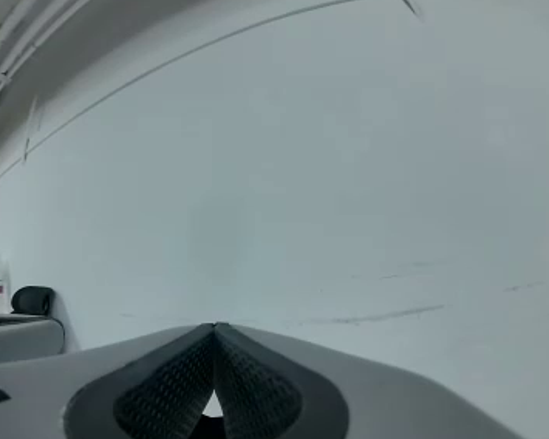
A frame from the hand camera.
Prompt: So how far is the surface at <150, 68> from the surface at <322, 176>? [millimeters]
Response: 987 mm

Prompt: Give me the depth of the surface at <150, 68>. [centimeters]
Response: 91.4 cm

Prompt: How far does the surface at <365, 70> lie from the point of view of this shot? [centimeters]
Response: 69.3 cm

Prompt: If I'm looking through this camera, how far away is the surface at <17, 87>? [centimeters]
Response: 147.3 cm

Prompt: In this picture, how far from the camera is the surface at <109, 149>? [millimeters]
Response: 885 mm

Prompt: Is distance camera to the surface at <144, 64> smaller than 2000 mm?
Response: yes

